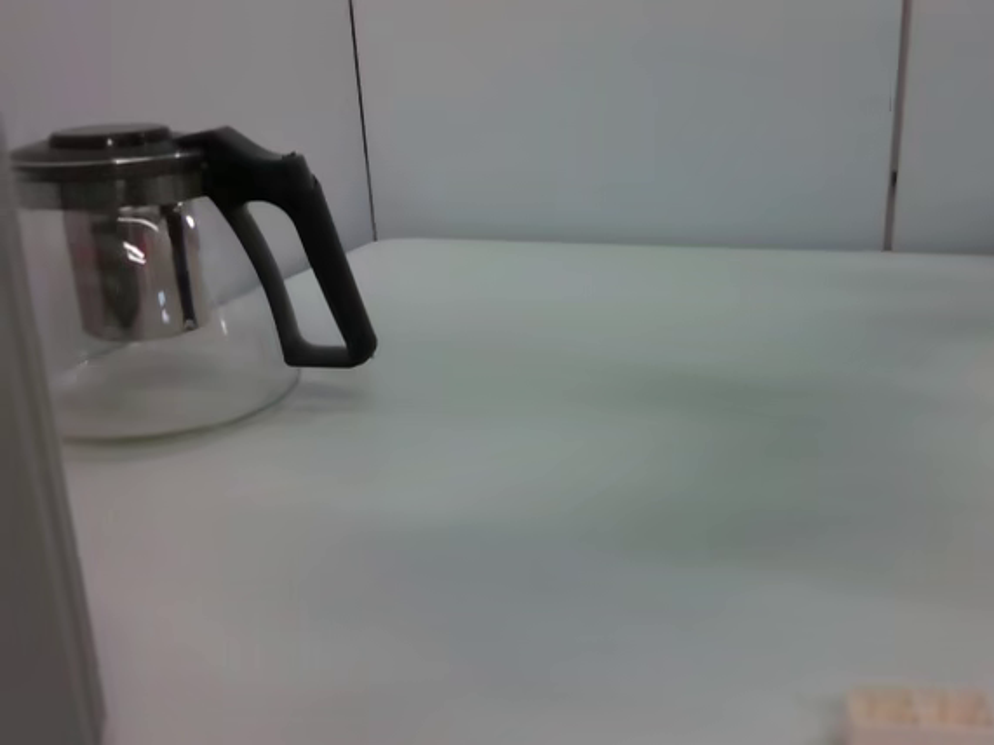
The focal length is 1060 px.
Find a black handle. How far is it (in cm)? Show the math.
Position in the image: (246, 173)
Edge pixels: (232, 129), (349, 366)
Size in the image = √((349 − 232)² + (366 − 129)²) = 264 px
Physical size ≈ 10.8 cm
Depth = focal length × physical size ÷ size in the image = 1060 × 10.8 ÷ 264 = 43.4 cm
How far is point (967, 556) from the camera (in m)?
0.334
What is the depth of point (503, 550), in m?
0.346
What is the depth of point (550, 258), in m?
0.746
